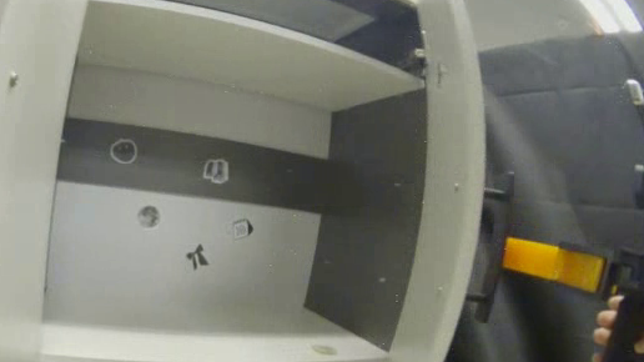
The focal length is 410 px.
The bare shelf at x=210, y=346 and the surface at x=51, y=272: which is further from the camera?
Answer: The surface at x=51, y=272.
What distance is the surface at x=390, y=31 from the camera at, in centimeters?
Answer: 67.6 cm.
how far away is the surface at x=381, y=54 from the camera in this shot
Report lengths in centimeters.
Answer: 69.7 cm.
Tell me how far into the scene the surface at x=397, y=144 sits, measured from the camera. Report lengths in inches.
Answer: 25.7 in.
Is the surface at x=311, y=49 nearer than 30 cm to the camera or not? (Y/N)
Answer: N.
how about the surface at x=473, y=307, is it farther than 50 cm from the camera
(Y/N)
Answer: Y.
